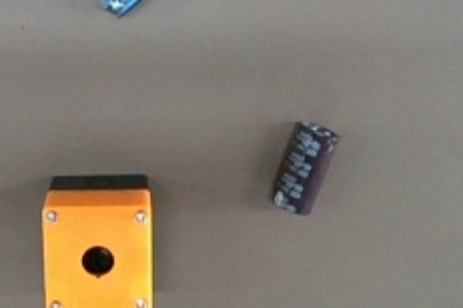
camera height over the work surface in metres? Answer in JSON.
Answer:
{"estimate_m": 0.544}
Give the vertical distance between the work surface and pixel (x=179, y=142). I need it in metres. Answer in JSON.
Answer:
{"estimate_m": 0.000}
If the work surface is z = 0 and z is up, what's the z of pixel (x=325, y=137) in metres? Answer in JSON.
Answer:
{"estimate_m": 0.026}
